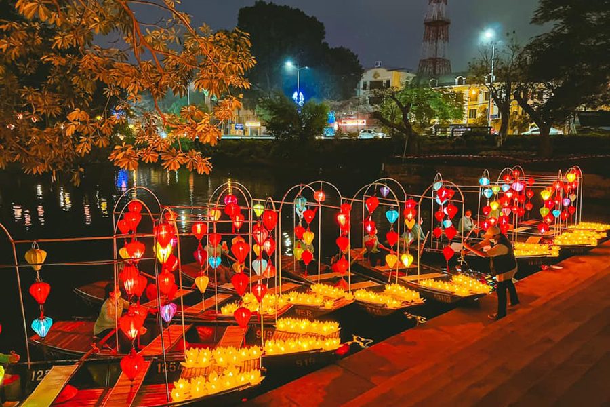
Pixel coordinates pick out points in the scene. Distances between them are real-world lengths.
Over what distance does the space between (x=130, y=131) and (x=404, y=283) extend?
6.45 metres

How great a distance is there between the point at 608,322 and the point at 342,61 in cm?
5106

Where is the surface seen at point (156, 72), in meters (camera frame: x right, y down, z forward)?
(-1.64, -1.45, 5.03)

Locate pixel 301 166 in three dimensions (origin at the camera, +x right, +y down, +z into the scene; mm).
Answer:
(-355, -3516, 43219)

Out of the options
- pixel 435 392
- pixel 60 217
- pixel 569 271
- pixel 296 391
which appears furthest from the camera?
pixel 60 217

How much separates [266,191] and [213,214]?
73.6 feet

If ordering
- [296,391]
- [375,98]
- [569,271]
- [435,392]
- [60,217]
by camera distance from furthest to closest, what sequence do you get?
[375,98] → [60,217] → [569,271] → [296,391] → [435,392]

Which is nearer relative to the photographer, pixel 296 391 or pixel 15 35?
pixel 15 35

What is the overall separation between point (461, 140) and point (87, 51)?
3309cm

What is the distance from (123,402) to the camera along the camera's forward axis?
5.36m

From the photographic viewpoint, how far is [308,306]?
827cm

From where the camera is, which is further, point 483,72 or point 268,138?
point 268,138

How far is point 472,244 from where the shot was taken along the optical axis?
1290 cm

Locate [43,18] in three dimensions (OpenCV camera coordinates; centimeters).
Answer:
(-205, -145, 355)

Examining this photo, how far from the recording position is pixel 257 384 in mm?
5828

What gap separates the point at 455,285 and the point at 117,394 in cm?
662

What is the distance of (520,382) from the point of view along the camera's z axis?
173 inches

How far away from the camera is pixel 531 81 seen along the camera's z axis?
2620cm

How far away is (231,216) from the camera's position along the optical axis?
9.14 m

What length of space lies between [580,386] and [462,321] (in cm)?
399

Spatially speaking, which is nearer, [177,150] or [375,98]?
[177,150]

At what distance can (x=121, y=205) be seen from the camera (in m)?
26.5

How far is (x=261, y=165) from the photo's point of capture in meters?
46.3
